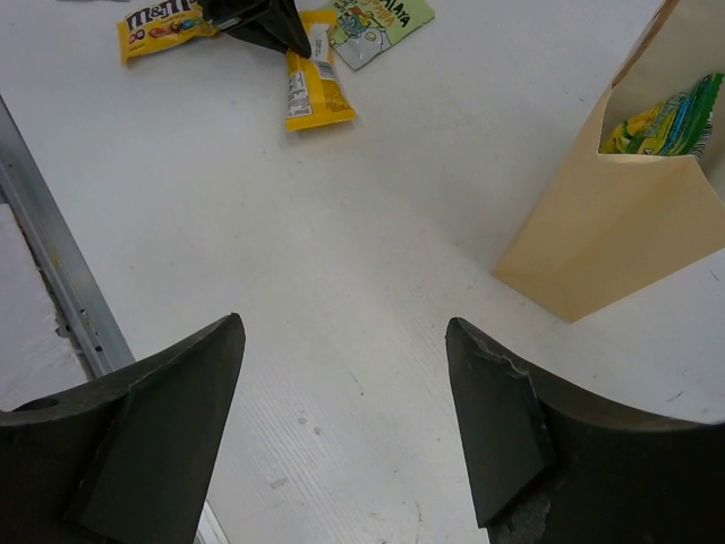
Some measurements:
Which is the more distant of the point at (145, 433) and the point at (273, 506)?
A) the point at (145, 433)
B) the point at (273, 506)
B
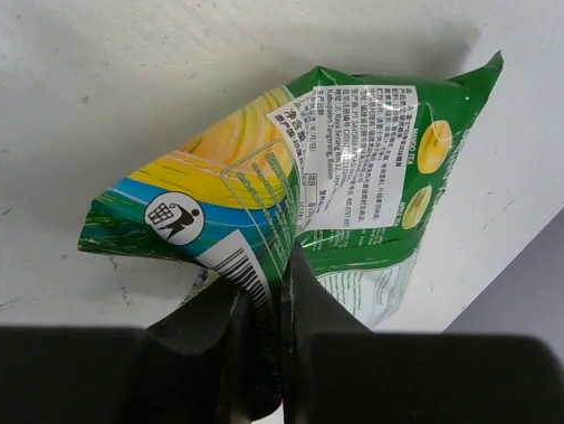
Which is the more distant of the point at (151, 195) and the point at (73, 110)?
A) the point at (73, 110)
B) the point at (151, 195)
A
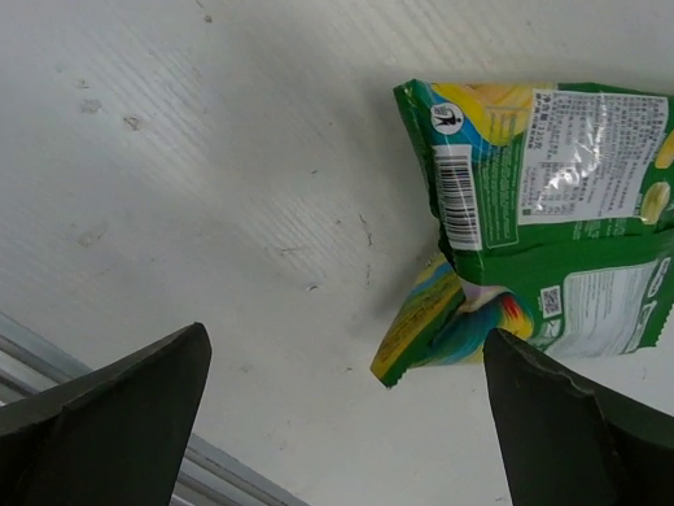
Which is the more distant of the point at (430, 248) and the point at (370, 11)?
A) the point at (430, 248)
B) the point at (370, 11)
A
